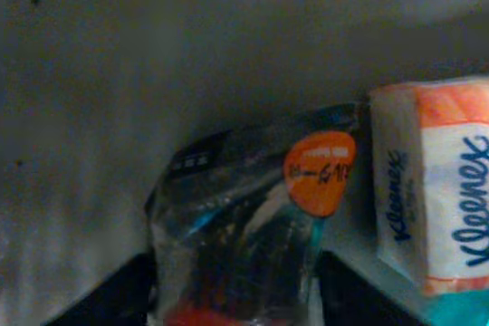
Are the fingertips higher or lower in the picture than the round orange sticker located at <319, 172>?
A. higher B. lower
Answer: B. lower
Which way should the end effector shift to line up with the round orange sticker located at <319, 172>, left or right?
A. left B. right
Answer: B. right
